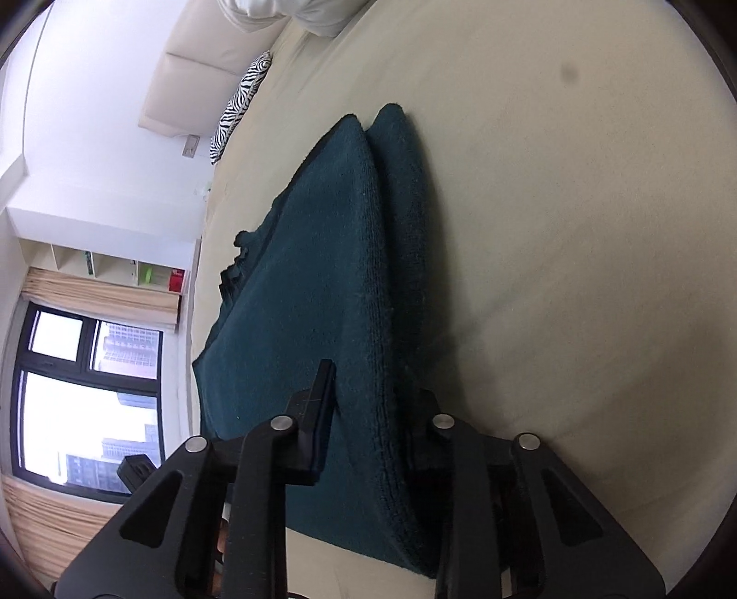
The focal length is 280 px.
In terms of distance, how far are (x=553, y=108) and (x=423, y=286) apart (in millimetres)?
87

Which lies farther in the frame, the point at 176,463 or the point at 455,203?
the point at 455,203

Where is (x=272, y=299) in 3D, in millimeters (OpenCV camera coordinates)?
(-62, 1, 196)

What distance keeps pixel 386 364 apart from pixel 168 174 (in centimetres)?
210.2

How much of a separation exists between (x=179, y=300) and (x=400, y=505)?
2.493 m

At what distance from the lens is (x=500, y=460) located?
0.199 feet

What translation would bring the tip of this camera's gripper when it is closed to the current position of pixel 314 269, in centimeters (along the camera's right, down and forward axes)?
(-2.7, -5.3, 3.1)

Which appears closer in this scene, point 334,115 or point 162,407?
point 334,115

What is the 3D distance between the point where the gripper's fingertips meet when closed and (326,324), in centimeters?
3.3

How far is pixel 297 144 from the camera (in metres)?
0.253

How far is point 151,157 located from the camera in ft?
4.363

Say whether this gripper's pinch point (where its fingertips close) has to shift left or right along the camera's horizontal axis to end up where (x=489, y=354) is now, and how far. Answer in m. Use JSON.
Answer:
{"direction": "right", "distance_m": 0.041}

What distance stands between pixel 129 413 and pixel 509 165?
2.597 m

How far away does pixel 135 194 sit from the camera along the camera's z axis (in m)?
1.461

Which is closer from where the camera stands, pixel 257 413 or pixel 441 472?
pixel 441 472

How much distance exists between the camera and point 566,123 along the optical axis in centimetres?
6.5

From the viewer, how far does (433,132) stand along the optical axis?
0.115m

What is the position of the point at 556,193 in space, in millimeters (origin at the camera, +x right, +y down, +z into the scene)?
(62, -33, 71)

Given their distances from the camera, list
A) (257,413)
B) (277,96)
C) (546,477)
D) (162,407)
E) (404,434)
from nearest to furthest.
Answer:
(546,477) → (404,434) → (257,413) → (277,96) → (162,407)

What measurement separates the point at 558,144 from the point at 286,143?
290 mm

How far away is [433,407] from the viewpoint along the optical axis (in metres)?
0.083

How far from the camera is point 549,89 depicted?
68 mm

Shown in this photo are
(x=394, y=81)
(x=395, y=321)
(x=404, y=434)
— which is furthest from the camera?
(x=394, y=81)

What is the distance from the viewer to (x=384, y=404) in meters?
0.079

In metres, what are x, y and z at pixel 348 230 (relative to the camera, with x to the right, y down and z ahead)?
(-0.006, -0.033, 0.139)

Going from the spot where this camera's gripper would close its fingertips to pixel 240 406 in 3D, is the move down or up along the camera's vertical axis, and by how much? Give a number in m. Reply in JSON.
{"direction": "down", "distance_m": 0.057}

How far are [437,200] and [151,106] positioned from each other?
182.7cm
